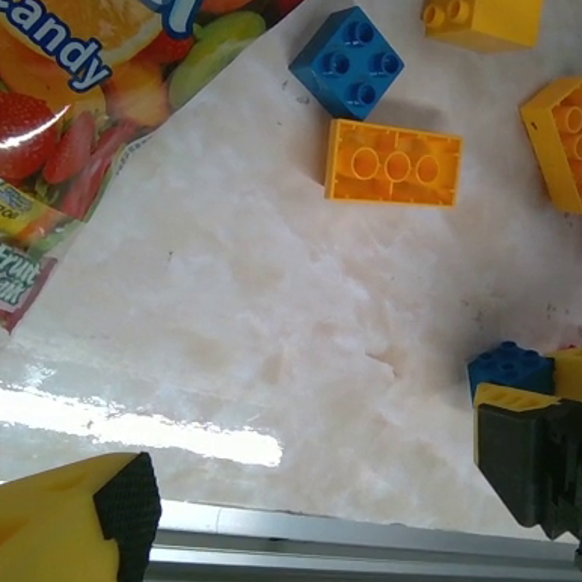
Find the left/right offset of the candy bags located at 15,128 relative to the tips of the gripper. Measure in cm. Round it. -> Left by 9 centimeters.
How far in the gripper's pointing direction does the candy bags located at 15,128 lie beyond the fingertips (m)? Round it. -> About 0.08 meters.
